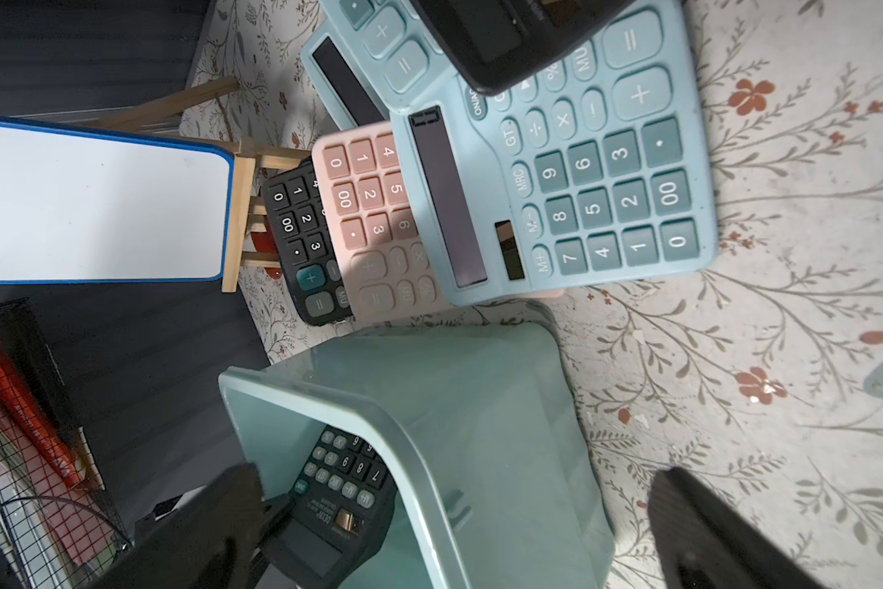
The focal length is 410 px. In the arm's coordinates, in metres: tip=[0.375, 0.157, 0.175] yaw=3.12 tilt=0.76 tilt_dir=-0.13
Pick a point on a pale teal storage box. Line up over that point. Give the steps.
Pale teal storage box: at (462, 402)
Spot straight below the gripper: (683, 271)
Gap right in the picture ≈ -0.062 m
Gap up in the picture ≈ -0.057 m
Picture right, in the arm's axes = (cos(yaw), sin(yaw)) = (cos(3.12), sin(3.12)) = (-1.000, 0.022)
Picture up, in the arm's axes = (-sin(yaw), cos(yaw)) = (-0.022, -1.000)
Move = gap right × picture right + gap up × picture up = -0.062 × (-1.000, 0.022) + (-0.057) × (-0.022, -1.000) = (0.063, 0.056) m
New position = tip + move = (0.375, 0.157) + (0.063, 0.056) = (0.438, 0.213) m
Length of the move = √(0.063² + 0.056²) = 0.084 m
Lined up before the move (within 0.02 m)? 0.084 ≥ 0.02, so no
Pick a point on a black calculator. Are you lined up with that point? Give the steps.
Black calculator: at (334, 503)
Spot straight below the gripper: (683, 271)
Gap right in the picture ≈ -0.190 m
Gap up in the picture ≈ -0.222 m
Picture right, in the arm's axes = (cos(yaw), sin(yaw)) = (cos(3.12), sin(3.12)) = (-1.000, 0.022)
Picture up, in the arm's axes = (-sin(yaw), cos(yaw)) = (-0.022, -1.000)
Move = gap right × picture right + gap up × picture up = -0.190 × (-1.000, 0.022) + (-0.222) × (-0.022, -1.000) = (0.195, 0.218) m
New position = tip + move = (0.375, 0.157) + (0.195, 0.218) = (0.570, 0.375) m
Length of the move = √(0.195² + 0.218²) = 0.292 m
Lined up (within 0.02 m)? 0.292 ≥ 0.02, so no
